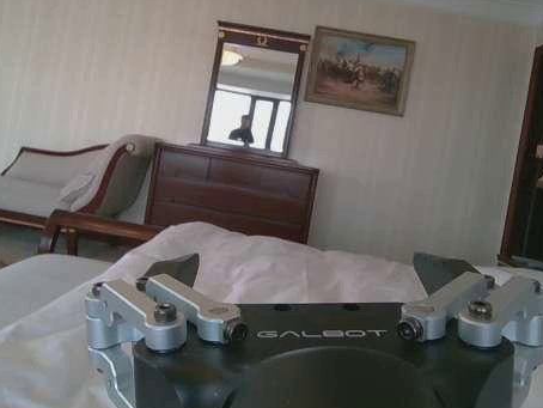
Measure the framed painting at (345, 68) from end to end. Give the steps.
True size: about 78.5 cm
Opposite edges: (309, 63), (409, 78)
Apparent size = sqrt((409 - 309)^2 + (78 - 63)^2) = 101 px
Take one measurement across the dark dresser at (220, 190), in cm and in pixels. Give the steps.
True size: about 111.7 cm
Opposite edges: (151, 184), (313, 200)
Apparent size = sqrt((313 - 151)^2 + (200 - 184)^2) = 163 px
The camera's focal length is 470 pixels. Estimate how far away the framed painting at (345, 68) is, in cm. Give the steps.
Depth = focal length * true size / apparent size = 470 * 78.5 / 101 = 365.3 cm
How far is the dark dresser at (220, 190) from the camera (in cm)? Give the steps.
Depth = focal length * true size / apparent size = 470 * 111.7 / 163 = 322.1 cm
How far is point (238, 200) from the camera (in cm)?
322.8
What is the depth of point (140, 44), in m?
3.696
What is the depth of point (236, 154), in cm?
324.1
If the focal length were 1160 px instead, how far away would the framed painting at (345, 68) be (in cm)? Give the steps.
Depth = focal length * true size / apparent size = 1160 * 78.5 / 101 = 901.6 cm
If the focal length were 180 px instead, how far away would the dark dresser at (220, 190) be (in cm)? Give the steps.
Depth = focal length * true size / apparent size = 180 * 111.7 / 163 = 123.3 cm
